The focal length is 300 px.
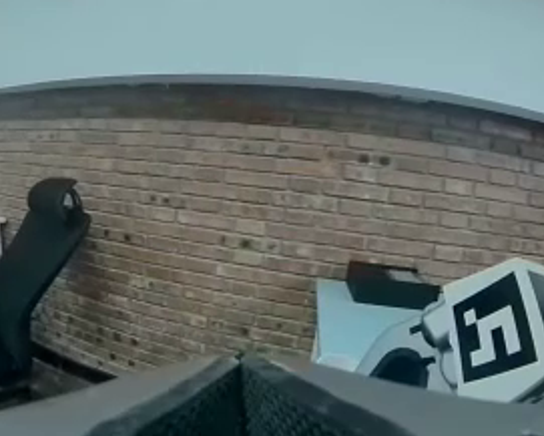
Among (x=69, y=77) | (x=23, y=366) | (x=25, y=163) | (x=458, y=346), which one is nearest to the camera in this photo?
(x=458, y=346)

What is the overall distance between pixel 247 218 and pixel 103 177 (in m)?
0.657

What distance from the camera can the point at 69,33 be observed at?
1001mm

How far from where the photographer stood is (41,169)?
47.77 inches

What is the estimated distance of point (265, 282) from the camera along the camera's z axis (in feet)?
3.680

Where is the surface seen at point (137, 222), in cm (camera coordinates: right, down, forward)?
(-54.9, 1.9, 116.7)

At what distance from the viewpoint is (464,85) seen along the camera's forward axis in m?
0.861

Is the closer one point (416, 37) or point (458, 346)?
point (458, 346)

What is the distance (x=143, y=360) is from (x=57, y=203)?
775 millimetres

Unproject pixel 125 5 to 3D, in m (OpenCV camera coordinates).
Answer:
(-0.564, -0.851, 0.962)

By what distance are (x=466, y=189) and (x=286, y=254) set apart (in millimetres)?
695

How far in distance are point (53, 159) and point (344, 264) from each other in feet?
4.476

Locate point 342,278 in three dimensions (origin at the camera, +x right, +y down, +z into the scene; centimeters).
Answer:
(25.5, 21.7, 108.7)

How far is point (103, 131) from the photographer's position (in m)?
1.157

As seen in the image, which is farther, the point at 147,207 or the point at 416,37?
the point at 147,207

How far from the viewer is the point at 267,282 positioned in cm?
112.0

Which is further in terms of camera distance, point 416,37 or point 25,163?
point 25,163

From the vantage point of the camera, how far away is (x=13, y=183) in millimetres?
1243

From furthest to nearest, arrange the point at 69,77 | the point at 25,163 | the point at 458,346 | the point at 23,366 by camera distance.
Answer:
the point at 25,163 > the point at 69,77 > the point at 23,366 > the point at 458,346

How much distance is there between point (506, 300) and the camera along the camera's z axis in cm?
15.0

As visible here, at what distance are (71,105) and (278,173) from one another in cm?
101.2

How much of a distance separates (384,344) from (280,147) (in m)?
0.906

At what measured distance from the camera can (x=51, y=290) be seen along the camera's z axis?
1.254 m
